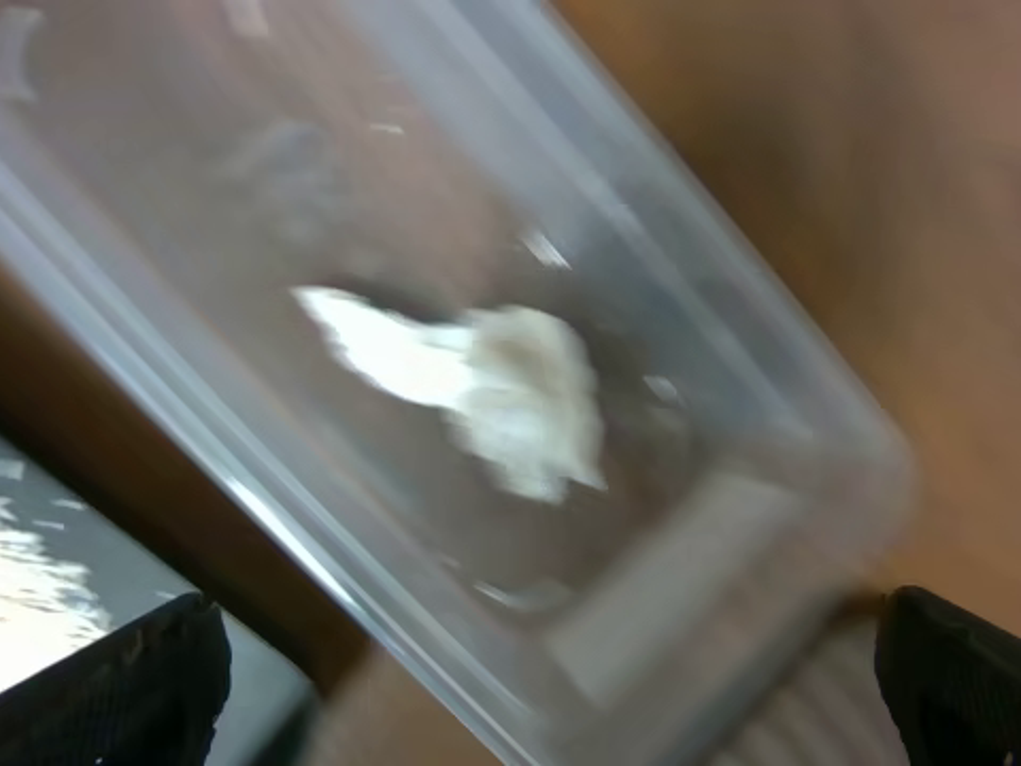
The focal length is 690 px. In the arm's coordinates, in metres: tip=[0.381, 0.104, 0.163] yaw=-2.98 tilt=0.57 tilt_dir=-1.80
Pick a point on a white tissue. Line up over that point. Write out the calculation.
White tissue: pixel (494, 369)
Going straight down, the gripper lands at: (432, 501)
Offset right in the image ≈ 0.021 m
Offset up in the image ≈ 0.050 m
Image right, in the arm's axes = (cos(yaw), sin(yaw)) = (cos(-2.98), sin(-2.98)) = (-0.987, -0.161)
Image up, in the arm's axes = (-sin(yaw), cos(yaw)) = (0.161, -0.987)
Move = offset right * image right + offset up * image up = 0.021 * (-0.987, -0.161) + 0.050 * (0.161, -0.987) = (-0.013, -0.053) m
Target = tip + move = (0.381, 0.104) + (-0.013, -0.053) = (0.368, 0.051) m
Distance to move = sqrt((-0.013)^2 + (-0.053)^2) = 0.055 m
Lined up to begin with (within 0.02 m)? 0.055 >= 0.02, so no
